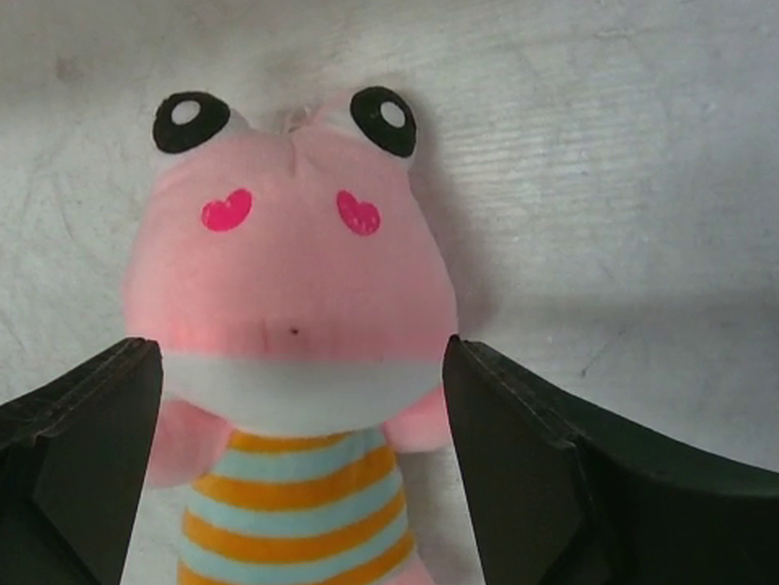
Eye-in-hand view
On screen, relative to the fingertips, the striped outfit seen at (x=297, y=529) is lower.
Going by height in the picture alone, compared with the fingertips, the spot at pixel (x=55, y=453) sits lower.
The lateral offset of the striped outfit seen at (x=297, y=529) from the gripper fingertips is 0.1 cm to the right.
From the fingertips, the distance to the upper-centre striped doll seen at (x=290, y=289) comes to 3.1 cm.
